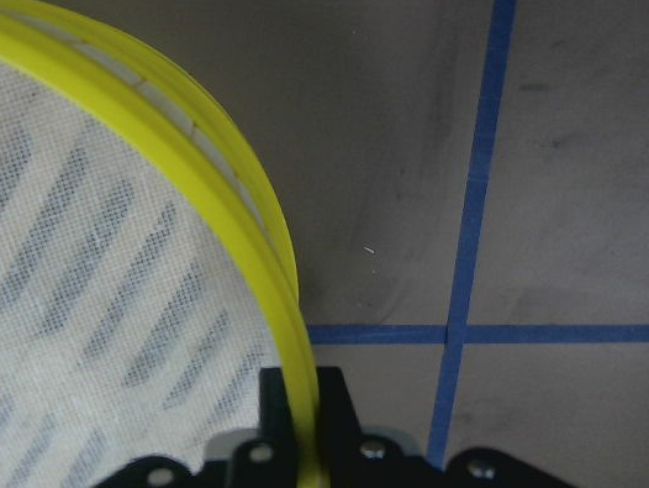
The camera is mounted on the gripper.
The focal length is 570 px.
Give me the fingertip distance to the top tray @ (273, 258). approx. 2.3in
